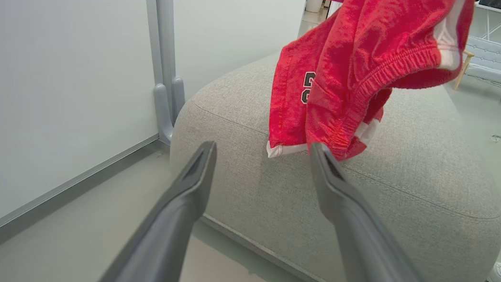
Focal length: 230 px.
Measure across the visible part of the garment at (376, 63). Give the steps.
Physical size ≈ 16.8 cm
Edge pixels: (278, 60), (459, 67)
Size in pixels = √((459 - 278)² + (67 - 60)²) = 181 px
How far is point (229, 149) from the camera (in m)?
0.373
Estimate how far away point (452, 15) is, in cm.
15.7
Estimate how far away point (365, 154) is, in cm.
32.8
